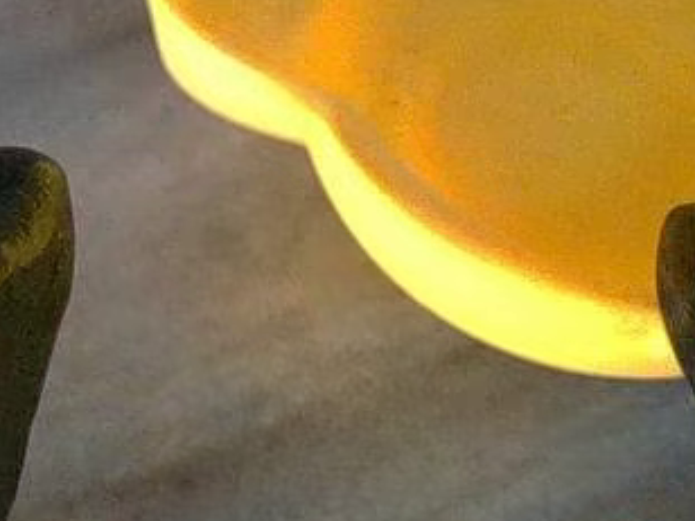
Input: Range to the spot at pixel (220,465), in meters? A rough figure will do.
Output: 0.15 meters
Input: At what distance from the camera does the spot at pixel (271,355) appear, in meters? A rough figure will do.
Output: 0.16 meters
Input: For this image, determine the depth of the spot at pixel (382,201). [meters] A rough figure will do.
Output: 0.13 meters
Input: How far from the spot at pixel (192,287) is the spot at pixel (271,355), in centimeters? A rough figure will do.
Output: 2 centimeters
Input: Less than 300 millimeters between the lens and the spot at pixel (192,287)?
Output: yes
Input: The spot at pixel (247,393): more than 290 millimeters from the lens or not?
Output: no
